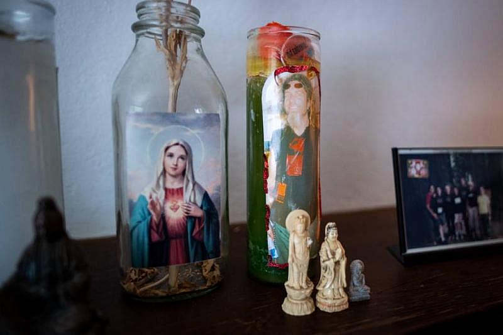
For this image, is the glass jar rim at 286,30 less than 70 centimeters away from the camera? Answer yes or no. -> Yes.
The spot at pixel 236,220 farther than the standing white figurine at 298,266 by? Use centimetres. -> Approximately 21.0 centimeters.
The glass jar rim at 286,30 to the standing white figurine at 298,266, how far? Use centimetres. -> Approximately 18.4 centimeters.
